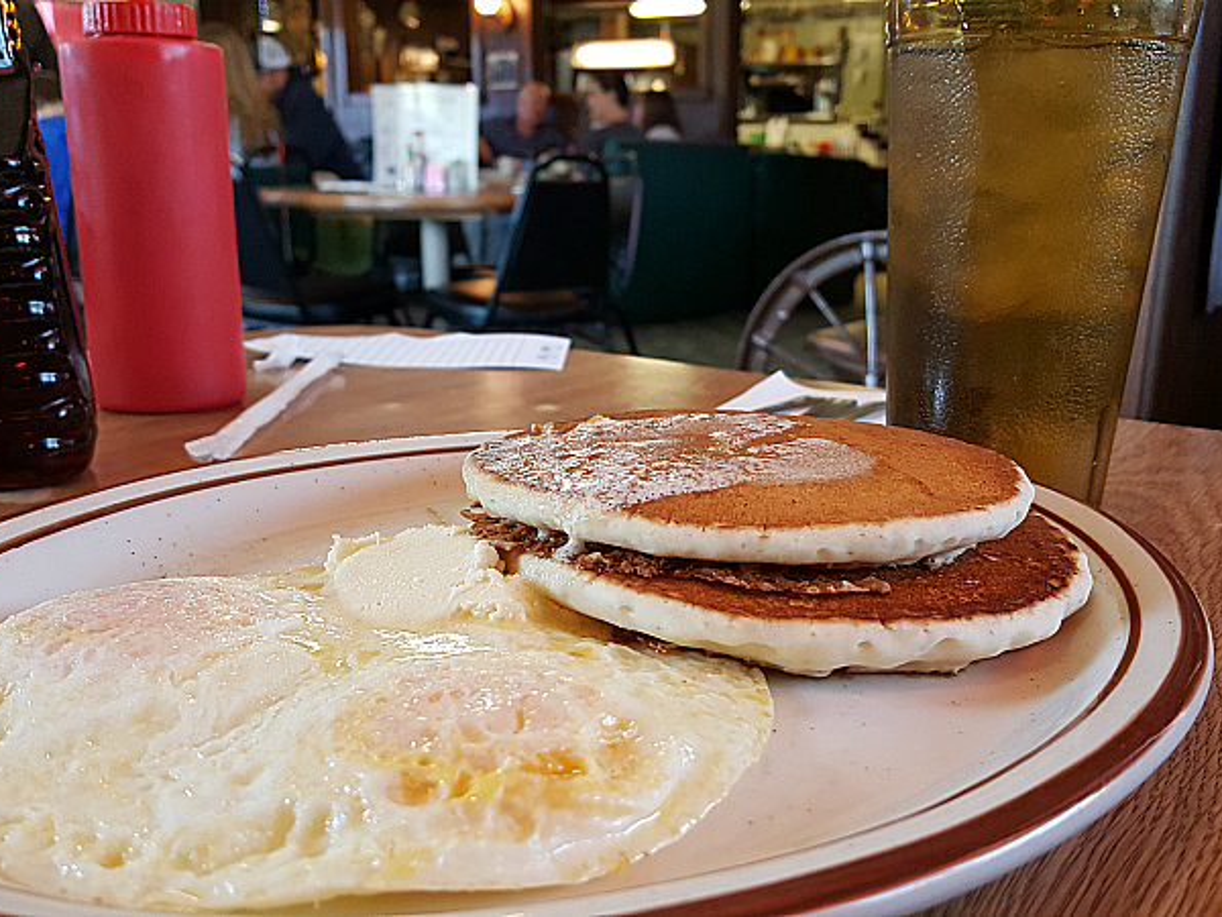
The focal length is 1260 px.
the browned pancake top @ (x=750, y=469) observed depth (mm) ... 297
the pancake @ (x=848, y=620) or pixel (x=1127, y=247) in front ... pancake @ (x=848, y=620)
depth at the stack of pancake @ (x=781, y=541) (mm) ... 261
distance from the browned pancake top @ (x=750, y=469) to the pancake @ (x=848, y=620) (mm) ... 57
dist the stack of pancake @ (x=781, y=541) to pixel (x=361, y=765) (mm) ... 96
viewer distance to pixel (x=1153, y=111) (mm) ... 336
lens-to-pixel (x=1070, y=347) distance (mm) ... 352
